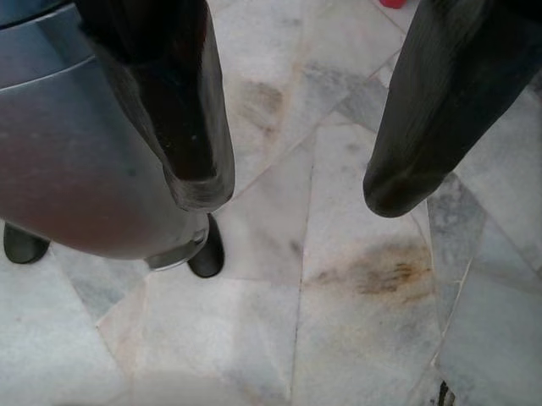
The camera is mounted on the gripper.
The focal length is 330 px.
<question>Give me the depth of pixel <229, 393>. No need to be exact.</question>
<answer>56 centimeters</answer>
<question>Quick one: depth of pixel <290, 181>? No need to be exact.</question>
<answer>63 centimeters</answer>
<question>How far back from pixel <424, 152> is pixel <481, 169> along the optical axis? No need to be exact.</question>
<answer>61 centimeters</answer>
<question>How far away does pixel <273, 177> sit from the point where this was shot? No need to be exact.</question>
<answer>63 centimeters</answer>
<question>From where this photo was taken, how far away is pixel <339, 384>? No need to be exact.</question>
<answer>58 centimeters</answer>
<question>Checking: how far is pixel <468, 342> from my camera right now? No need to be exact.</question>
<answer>61 centimeters</answer>
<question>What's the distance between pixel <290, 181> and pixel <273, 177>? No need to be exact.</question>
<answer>3 centimeters</answer>
